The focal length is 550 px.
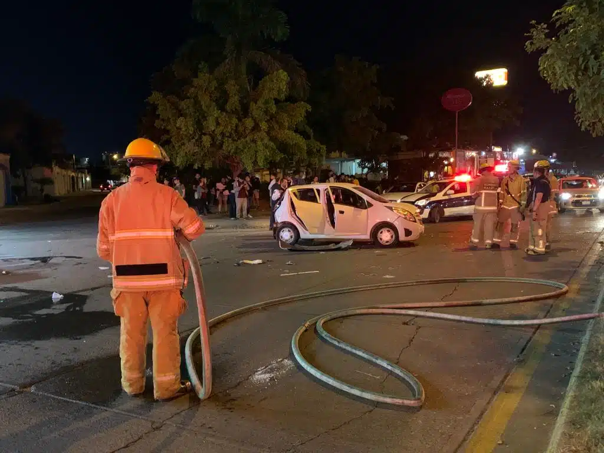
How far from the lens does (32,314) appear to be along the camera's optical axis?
736 centimetres

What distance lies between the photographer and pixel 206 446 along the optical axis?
12.2 ft

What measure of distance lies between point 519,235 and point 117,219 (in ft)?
41.7

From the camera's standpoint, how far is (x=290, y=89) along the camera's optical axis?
25.8m

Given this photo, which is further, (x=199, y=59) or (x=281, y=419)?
(x=199, y=59)

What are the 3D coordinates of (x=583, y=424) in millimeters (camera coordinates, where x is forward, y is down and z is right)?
(3602, 1310, 1855)

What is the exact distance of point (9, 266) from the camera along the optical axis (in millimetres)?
11562

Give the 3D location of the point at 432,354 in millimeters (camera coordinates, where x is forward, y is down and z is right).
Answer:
(5465, 1285, 1308)

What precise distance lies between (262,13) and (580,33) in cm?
2051

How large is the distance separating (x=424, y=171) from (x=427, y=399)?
3526 centimetres

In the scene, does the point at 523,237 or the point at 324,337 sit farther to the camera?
the point at 523,237

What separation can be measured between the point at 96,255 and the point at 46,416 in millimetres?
9267

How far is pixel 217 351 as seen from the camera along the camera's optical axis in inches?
226

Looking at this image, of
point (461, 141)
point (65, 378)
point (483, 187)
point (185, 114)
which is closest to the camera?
point (65, 378)

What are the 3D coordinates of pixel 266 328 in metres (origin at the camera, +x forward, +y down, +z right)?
(6.49, 1.22, -0.42)

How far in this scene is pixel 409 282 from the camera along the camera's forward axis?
8.56 metres

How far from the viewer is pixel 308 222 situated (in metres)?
13.4

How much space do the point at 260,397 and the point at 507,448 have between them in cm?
192

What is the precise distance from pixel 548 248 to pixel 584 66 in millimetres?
6800

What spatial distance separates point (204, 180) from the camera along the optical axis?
962 inches

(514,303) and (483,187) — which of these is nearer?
(514,303)

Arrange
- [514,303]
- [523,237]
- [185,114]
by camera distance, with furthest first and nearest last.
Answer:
[185,114]
[523,237]
[514,303]

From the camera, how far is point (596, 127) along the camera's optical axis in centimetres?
645
